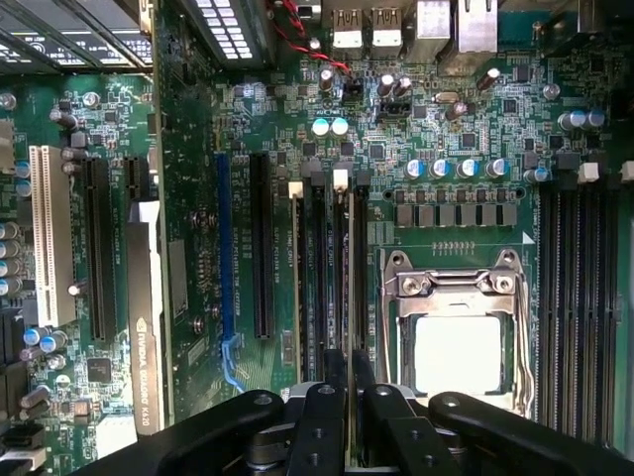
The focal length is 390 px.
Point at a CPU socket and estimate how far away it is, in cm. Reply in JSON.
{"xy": [455, 347], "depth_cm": 19.2}
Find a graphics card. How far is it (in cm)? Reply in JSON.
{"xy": [143, 308], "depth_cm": 12.8}
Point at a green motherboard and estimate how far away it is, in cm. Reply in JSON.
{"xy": [197, 248], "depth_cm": 15.5}
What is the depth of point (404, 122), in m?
0.194
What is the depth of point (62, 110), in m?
0.193
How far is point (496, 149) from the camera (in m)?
0.194
